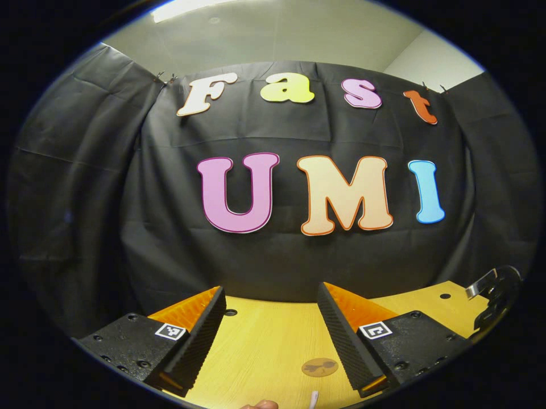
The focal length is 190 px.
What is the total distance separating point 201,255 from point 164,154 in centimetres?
44.2

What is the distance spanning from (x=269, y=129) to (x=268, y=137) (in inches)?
1.31

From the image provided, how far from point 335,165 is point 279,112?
0.878 feet

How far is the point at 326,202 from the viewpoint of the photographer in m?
0.51

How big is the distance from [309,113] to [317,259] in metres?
0.53

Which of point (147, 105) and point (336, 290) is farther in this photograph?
point (147, 105)

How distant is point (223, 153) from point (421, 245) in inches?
30.50

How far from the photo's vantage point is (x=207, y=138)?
559 mm

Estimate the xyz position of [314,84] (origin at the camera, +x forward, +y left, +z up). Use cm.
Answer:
(52.3, -15.2, 50.3)

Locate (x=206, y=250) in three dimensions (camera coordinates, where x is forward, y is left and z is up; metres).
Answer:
(0.556, 0.221, -0.174)

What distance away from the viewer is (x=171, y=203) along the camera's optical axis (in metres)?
0.56

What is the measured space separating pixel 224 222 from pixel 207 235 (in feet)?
0.27

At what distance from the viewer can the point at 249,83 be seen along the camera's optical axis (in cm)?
55.5

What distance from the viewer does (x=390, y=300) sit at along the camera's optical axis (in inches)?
19.15

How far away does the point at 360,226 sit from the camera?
0.49 m

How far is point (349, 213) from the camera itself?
0.50 m

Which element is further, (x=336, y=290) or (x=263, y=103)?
(x=263, y=103)

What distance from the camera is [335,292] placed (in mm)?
117

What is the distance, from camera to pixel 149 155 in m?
0.57

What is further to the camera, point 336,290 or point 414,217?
point 414,217

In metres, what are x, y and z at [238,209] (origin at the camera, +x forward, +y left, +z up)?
(0.540, 0.105, -0.018)
